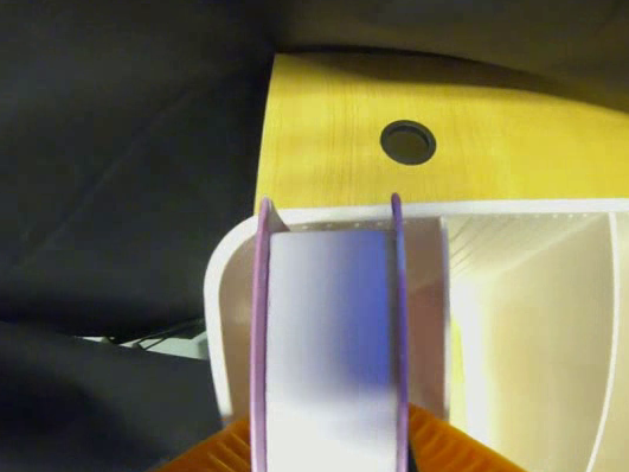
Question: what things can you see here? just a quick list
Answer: book-like object, pale divided holder, yellow wooden table, orange gripper fingers, dark cloth

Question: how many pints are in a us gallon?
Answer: 8 pints

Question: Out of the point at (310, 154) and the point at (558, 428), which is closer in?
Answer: The point at (558, 428)

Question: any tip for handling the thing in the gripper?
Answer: keep a firm grip on both covers and lower it straight down so they don't catch on the holder's edges.

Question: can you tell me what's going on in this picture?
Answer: an orange gripper is holding what looks like a thick book with purplish-pink covers over a pale divided holder on a yellow wooden table.

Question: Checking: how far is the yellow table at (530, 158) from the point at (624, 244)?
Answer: Approximately 198 millimeters

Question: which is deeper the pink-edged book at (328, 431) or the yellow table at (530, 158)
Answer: The yellow table

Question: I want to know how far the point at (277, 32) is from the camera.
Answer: Approximately 325 millimeters

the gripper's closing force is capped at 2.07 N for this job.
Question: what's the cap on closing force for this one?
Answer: 2.07 N

